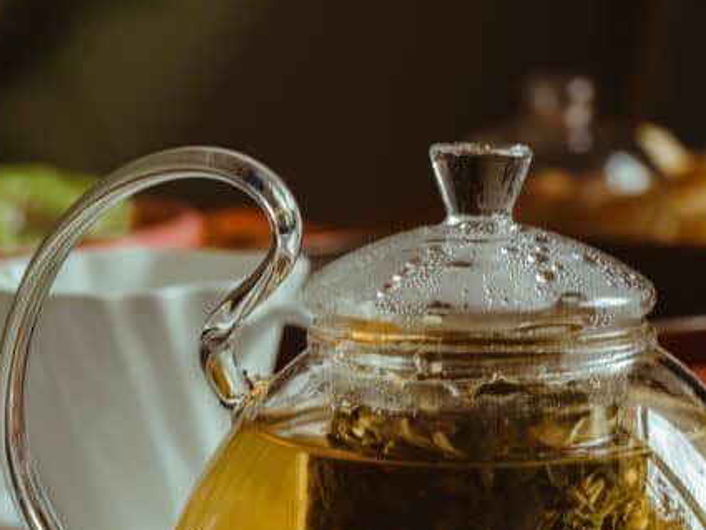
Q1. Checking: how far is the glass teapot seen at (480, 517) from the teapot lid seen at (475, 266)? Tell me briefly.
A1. ~59 millimeters

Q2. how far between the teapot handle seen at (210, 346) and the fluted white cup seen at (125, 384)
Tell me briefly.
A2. They're about 118 millimeters apart.

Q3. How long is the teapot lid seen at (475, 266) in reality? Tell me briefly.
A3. My estimate is 70 millimeters.

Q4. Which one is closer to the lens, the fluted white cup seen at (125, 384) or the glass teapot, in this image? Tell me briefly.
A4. Pretty sure it's the glass teapot.

